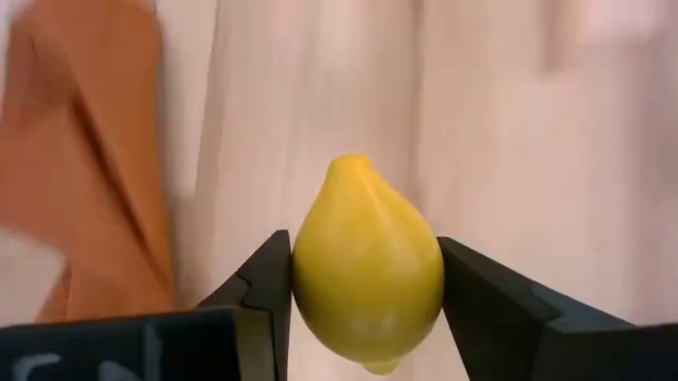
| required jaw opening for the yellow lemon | 5 cm |
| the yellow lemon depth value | 9 cm |
